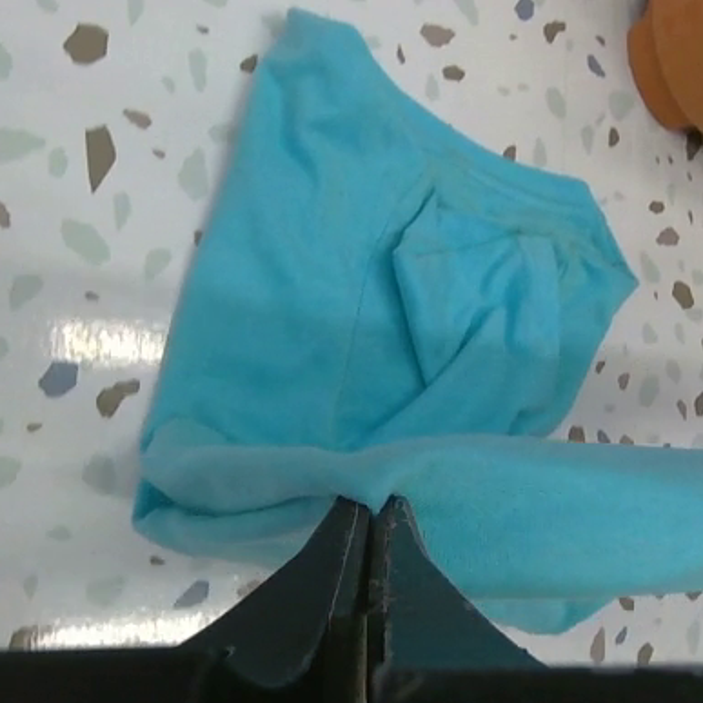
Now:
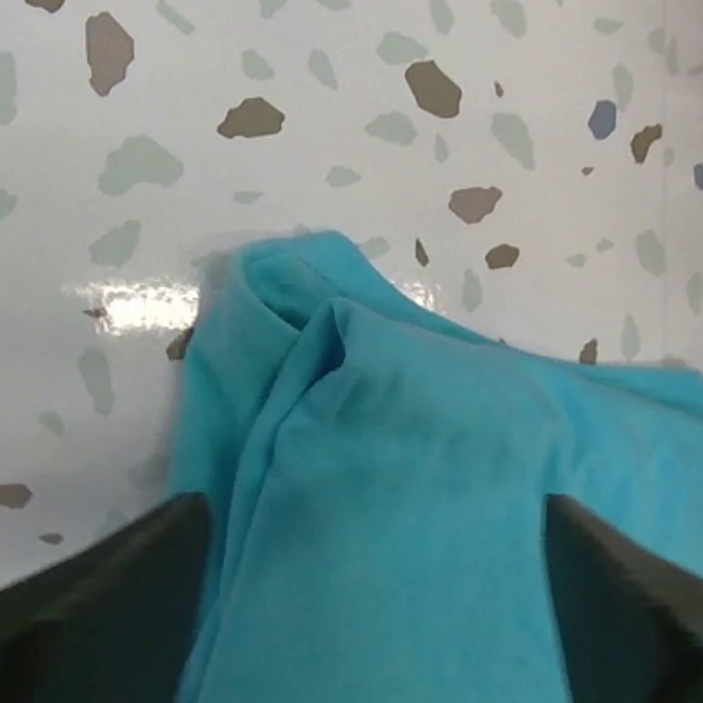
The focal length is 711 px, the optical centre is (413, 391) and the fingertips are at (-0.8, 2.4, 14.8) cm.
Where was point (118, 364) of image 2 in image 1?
[212, 63]
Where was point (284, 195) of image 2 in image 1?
out of view
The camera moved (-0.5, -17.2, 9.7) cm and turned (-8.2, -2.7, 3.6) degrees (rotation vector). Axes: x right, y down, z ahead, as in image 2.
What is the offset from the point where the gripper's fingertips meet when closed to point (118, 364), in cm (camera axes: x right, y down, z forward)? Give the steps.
In image 1: (212, 63)
Lens distortion: small
With the camera's turn undone = (212, 63) rotated by (8.2, 2.7, -3.6) degrees = (209, -51)
Disparity in y = -51 − 364 = -415 px
Pixels from centre = -51 − 391 = -442 px
Depth = (focal length × move down − pixels from centre × move ahead) ÷ disparity = (711 × (-17.2) − (-442) × 9.7) ÷ (-415) = (-12229.2 − (-4287.4)) ÷ (-415) = -7941.8 ÷ (-415) = 19.1 cm
Right of the camera = (x − centre x) × depth ÷ focal length = (118 − 413) × 19.1 ÷ 711 = -7.9 cm
Down from the camera = (y − centre y) × depth ÷ focal length = (364 − 391) × 19.1 ÷ 711 = -0.7 cm
From the fingertips = (right, down, depth) − fingertips = (-7.9, -0.7, 19.1) − (-0.8, 2.4, 14.8) = (-7.1, -3.1, 4.3) cm
Would closing now pinch that exact spot? no
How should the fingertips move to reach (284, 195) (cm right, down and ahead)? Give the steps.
In image 1: out of view, so can't triangulate
Depth ≈ 20.6 cm
Right of the camera = (x − centre x) × depth ÷ focal length = (284 − 413) × 20.6 ÷ 711 = -3.7 cm
Down from the camera = (y − centre y) × depth ÷ focal length = (195 − 391) × 20.6 ÷ 711 = -5.7 cm
From the fingertips = (right, down, depth) − fingertips = (-3.7, -5.7, 20.6) − (-0.8, 2.4, 14.8) = (-2.9, -8.1, 5.8) cm
Would closing now pinch that exact spot? no
